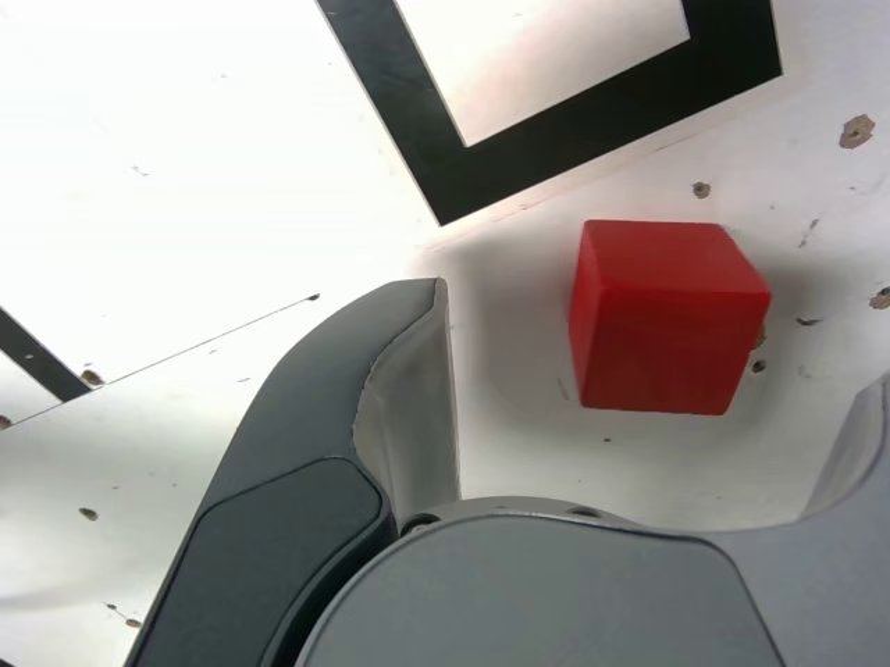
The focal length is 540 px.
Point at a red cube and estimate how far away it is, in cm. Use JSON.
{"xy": [665, 334], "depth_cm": 13.3}
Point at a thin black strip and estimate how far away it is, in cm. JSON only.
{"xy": [34, 359], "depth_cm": 22.1}
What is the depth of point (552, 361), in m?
0.19
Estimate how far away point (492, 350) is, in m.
0.19
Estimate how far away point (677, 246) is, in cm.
14.5
